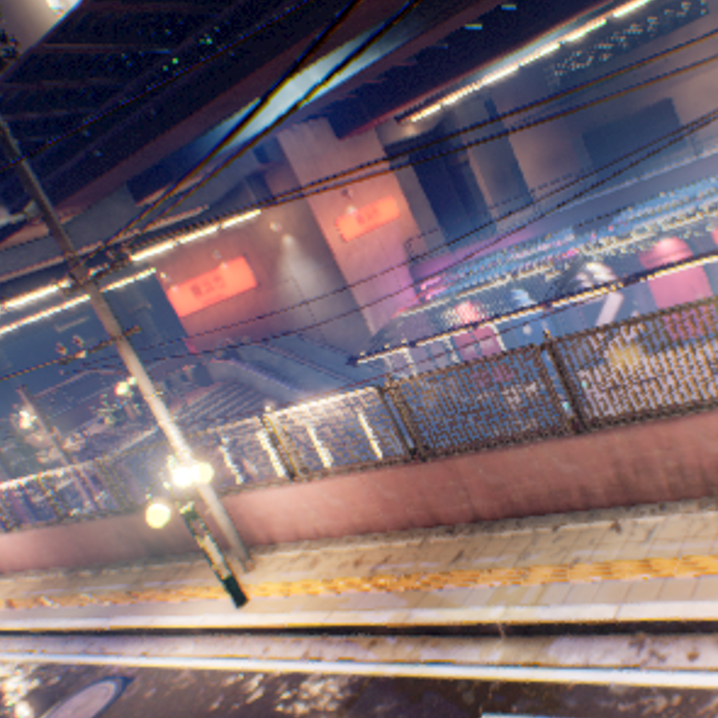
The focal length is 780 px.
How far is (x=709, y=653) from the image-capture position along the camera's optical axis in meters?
6.20

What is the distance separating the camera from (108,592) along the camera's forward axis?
15375 millimetres

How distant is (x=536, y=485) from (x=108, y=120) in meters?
15.5

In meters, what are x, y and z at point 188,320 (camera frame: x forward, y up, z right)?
(43.94, 1.99, -8.59)

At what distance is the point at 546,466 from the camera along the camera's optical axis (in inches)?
363

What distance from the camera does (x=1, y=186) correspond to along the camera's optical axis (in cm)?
2375

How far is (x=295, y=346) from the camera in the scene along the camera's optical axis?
3902cm

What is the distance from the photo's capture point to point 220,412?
33.9 meters

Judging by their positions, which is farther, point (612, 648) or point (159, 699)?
point (159, 699)

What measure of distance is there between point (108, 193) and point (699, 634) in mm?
21892

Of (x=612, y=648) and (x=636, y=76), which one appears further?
(x=636, y=76)

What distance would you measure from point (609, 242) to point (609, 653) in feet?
52.1

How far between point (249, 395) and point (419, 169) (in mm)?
19693

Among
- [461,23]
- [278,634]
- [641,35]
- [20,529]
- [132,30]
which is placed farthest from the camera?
[641,35]

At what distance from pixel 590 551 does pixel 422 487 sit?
2.94 metres

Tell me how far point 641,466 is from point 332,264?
2841cm

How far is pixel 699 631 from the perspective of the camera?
6442mm

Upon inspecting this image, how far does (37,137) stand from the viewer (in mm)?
21204

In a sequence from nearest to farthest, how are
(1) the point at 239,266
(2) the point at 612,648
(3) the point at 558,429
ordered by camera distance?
(2) the point at 612,648
(3) the point at 558,429
(1) the point at 239,266

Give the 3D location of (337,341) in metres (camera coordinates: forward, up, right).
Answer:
(37.90, 0.75, -0.70)

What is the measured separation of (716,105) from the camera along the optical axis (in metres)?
45.4

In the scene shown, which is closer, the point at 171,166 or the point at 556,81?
the point at 171,166

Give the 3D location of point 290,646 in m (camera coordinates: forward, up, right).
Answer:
(10.19, -3.69, -0.78)
